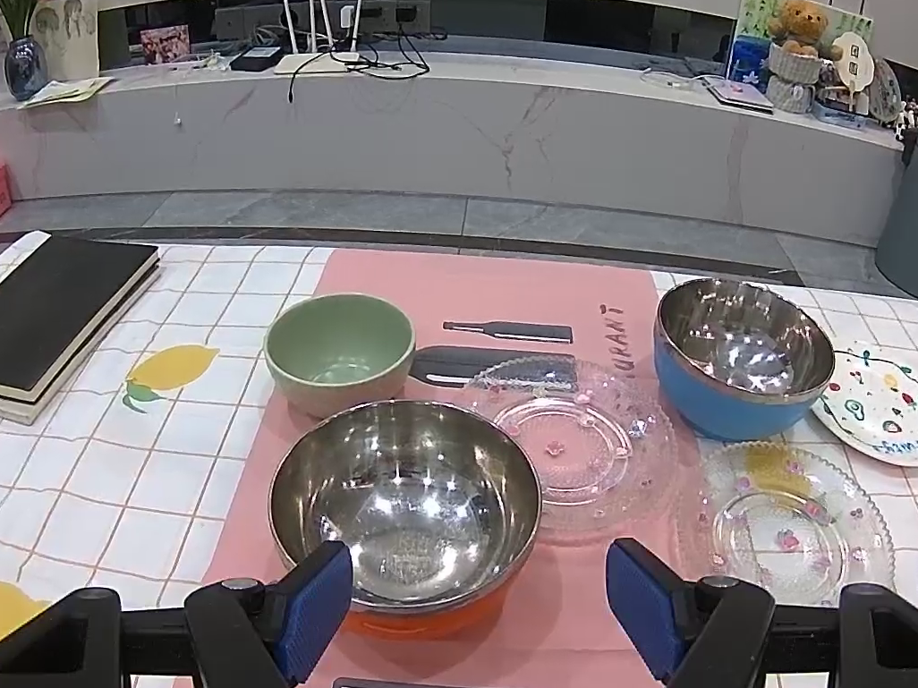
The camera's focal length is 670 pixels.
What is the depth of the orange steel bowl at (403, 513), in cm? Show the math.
Actual size ≈ 12.5 cm
Edges: (268, 508), (540, 508)
Apparent size = 540 − 268 = 272 px
Distance = focal length × actual size / apparent size = 670 × 12.5 / 272 = 30.8 cm
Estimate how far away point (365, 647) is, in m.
0.314
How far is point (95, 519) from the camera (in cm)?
35.7
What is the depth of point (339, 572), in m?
0.126
